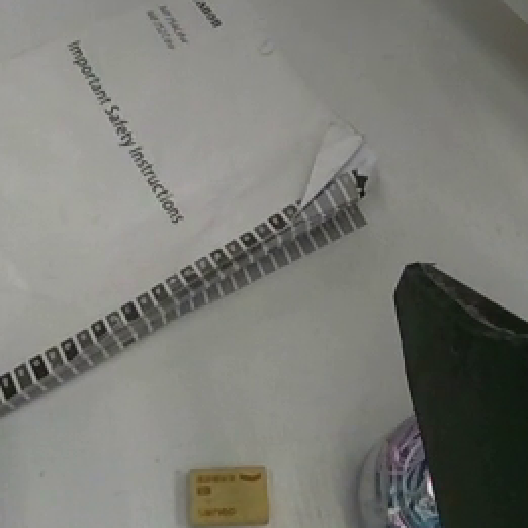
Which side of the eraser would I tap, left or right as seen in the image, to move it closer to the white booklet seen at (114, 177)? right
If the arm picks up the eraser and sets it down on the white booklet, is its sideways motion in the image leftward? yes
